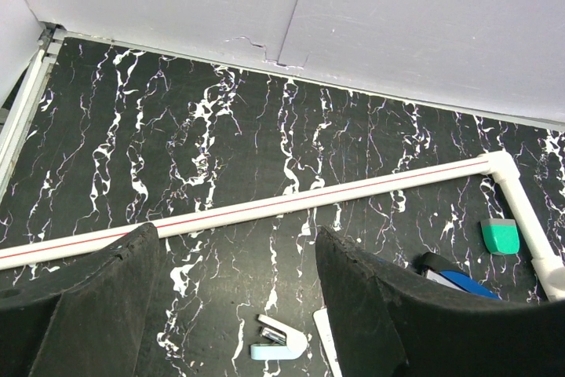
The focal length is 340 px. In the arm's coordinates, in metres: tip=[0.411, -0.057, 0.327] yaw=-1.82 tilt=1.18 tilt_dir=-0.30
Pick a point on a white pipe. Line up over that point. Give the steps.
White pipe: pixel (8, 258)
Going straight down, the gripper lands at: (209, 276)
Gap right in the picture ≈ -0.246 m
Gap up in the picture ≈ 0.016 m
Picture right, in the arm's axes = (cos(yaw), sin(yaw)) = (cos(-1.82), sin(-1.82)) = (-0.247, -0.969)
Picture up, in the arm's axes = (-sin(yaw), cos(yaw)) = (0.969, -0.247)
Move = gap right × picture right + gap up × picture up = -0.246 × (-0.247, -0.969) + 0.016 × (0.969, -0.247) = (0.076, 0.234) m
Goal = tip + move = (0.411, -0.057) + (0.076, 0.234) = (0.487, 0.177) m
Distance to move = √(0.076² + 0.234²) = 0.246 m
Already lined up (within 0.02 m)? 0.246 ≥ 0.02, so no
